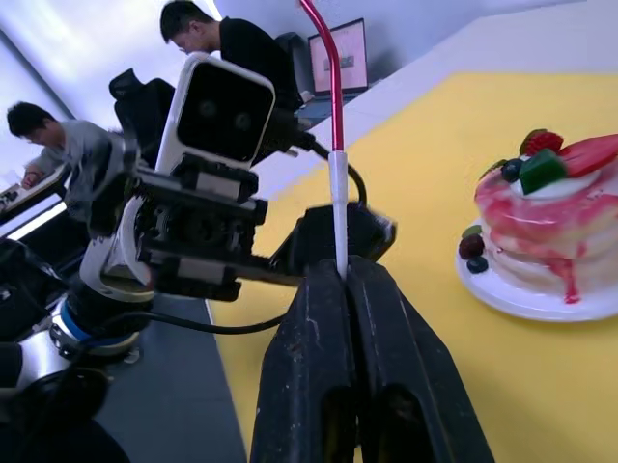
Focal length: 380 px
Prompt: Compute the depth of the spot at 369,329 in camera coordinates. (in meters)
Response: Depth: 0.067 meters.

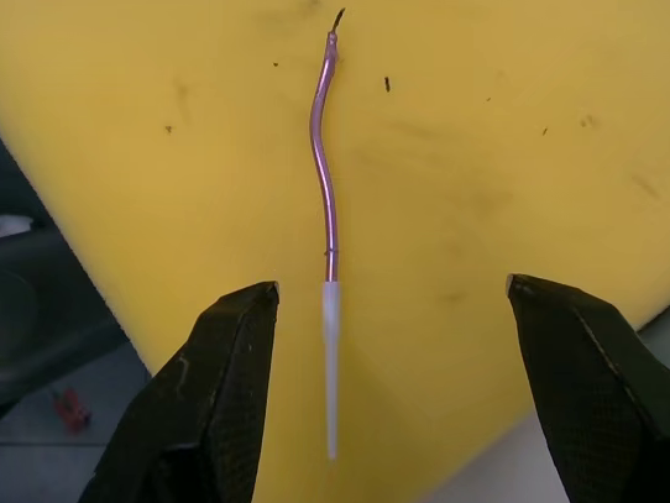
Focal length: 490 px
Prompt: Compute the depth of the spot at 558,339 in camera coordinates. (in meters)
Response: Depth: 0.081 meters.

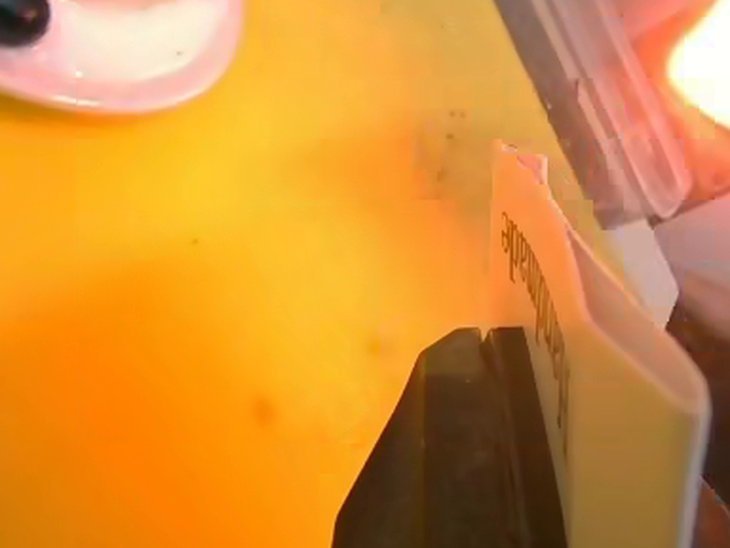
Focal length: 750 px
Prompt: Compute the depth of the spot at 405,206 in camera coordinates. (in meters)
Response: Depth: 0.241 meters.

